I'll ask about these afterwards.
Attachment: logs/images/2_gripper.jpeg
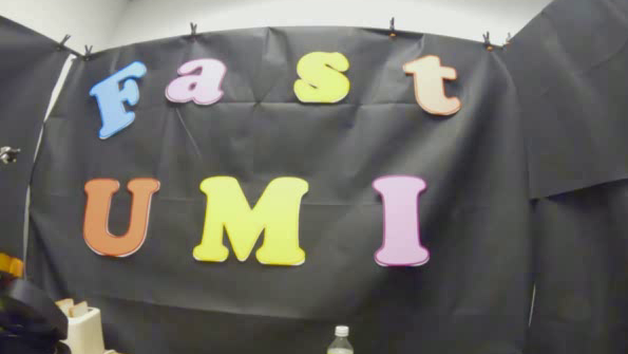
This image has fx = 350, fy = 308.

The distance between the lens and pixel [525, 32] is 105.4cm.
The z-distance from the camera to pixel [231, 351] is 90.4cm.
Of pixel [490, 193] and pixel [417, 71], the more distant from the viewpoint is pixel [417, 71].
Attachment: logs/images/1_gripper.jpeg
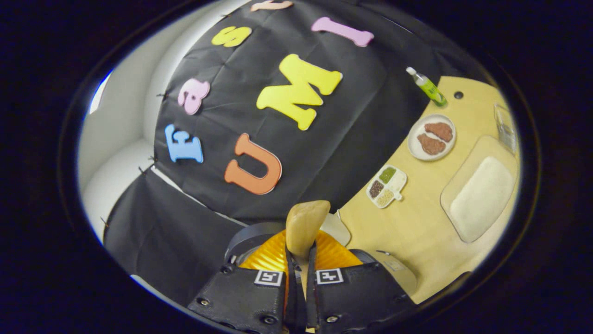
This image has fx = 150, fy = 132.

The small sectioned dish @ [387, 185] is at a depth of 48.9cm.
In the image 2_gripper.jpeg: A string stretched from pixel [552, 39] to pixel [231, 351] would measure 163.3cm.
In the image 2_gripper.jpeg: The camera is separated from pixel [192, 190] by 110.4cm.
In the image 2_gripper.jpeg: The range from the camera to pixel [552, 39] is 88.6cm.
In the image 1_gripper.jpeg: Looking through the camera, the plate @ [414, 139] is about 42.4cm away.
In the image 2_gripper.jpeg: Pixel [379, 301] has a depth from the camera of 95.5cm.
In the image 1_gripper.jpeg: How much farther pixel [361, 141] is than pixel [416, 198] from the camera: 29.1cm.
